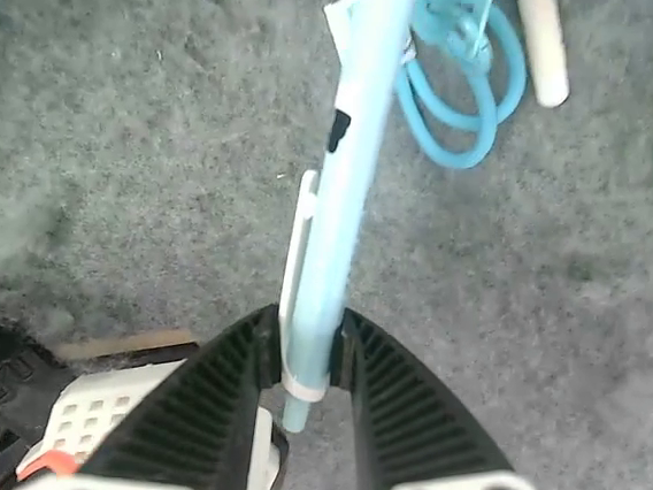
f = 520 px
Prompt: Is it the case that the light blue pen at (x=361, y=117) is closer to the camera than the white stick at (x=539, y=36)? Return a boolean.
Response: true

Prompt: Say how far the spot at (x=451, y=319) is from the spot at (x=340, y=372).
Response: It comes to 12 cm.

Prompt: camera to the spot at (x=340, y=372) distance pls
Response: 12 cm.

